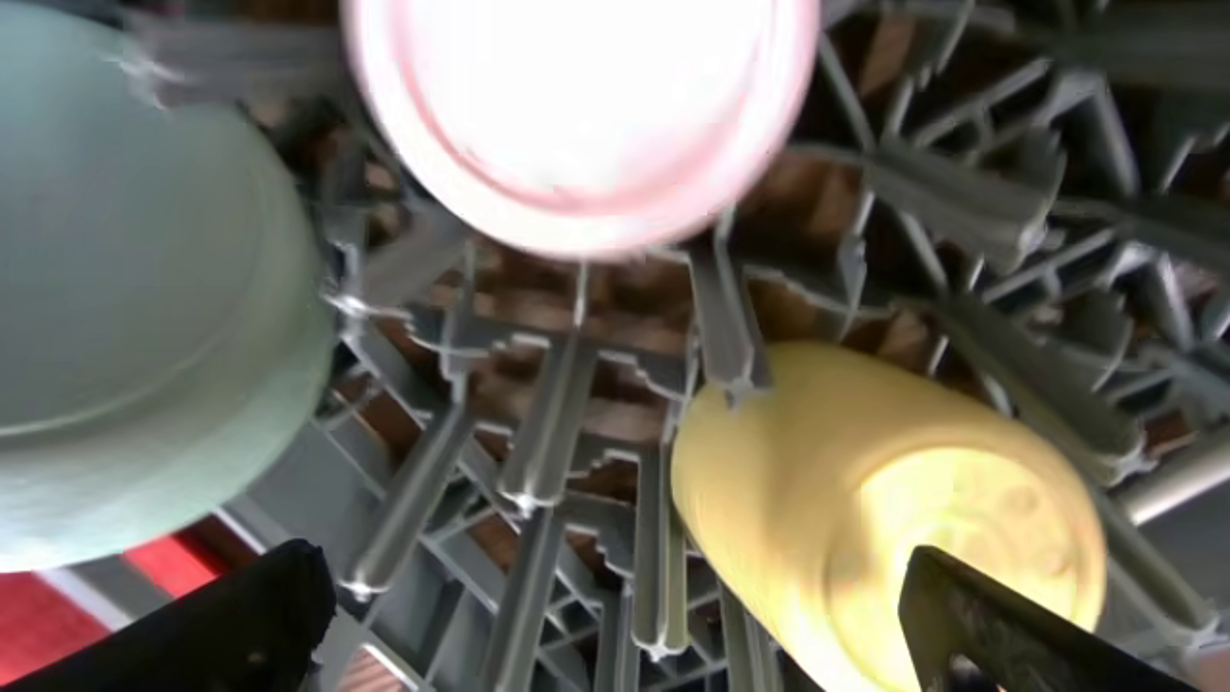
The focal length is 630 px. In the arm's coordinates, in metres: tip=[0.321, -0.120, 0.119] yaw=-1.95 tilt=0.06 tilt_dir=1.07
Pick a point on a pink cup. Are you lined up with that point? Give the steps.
Pink cup: at (577, 106)
Spot straight below the gripper: (634, 298)
Gap right in the picture ≈ -0.005 m
Gap up in the picture ≈ 0.066 m
Picture right, in the arm's axes = (cos(yaw), sin(yaw)) = (cos(-1.95), sin(-1.95)) = (-0.370, -0.929)
Picture up, in the arm's axes = (-sin(yaw), cos(yaw)) = (0.929, -0.370)
Move = gap right · picture right + gap up · picture up = -0.005 · (-0.370, -0.929) + 0.066 · (0.929, -0.370) = (0.063, -0.020) m
Goal = tip + move = (0.321, -0.120) + (0.063, -0.020) = (0.384, -0.140) m
Distance to move = √(0.063² + (-0.020)²) = 0.066 m
Lined up (within 0.02 m)? 0.066 ≥ 0.02, so no
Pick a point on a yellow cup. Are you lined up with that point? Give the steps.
Yellow cup: at (885, 521)
Spot straight below the gripper: (634, 298)
Gap right in the picture ≈ 0.050 m
Gap up in the picture ≈ -0.007 m
Picture right, in the arm's axes = (cos(yaw), sin(yaw)) = (cos(-1.95), sin(-1.95)) = (-0.370, -0.929)
Picture up, in the arm's axes = (-sin(yaw), cos(yaw)) = (0.929, -0.370)
Move = gap right · picture right + gap up · picture up = 0.050 · (-0.370, -0.929) + (-0.007) · (0.929, -0.370) = (-0.025, -0.044) m
Goal = tip + move = (0.321, -0.120) + (-0.025, -0.044) = (0.296, -0.164) m
Distance to move = √((-0.025)² + (-0.044)²) = 0.051 m
Lined up (within 0.02 m)? 0.051 ≥ 0.02, so no
